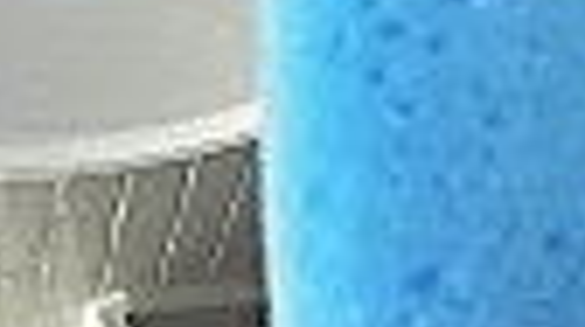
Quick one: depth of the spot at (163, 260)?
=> Approximately 87.9 centimeters
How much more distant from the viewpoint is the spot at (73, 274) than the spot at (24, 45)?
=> Approximately 52.5 centimeters
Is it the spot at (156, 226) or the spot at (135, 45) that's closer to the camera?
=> The spot at (135, 45)
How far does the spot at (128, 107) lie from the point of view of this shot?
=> Approximately 30.7 centimeters
